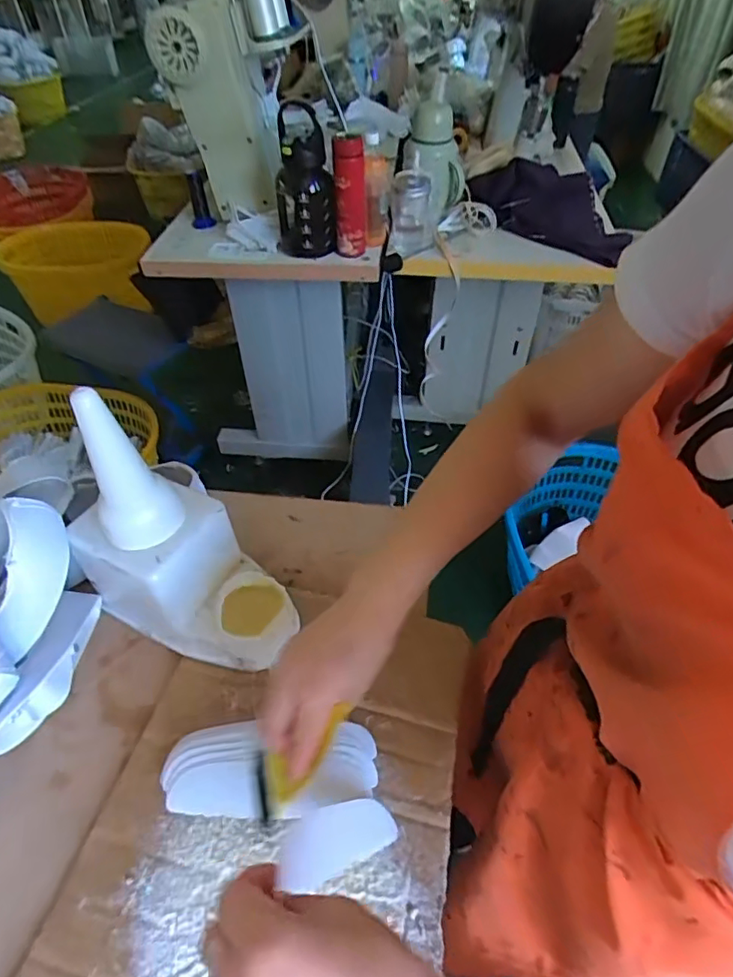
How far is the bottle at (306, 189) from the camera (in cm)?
109.1
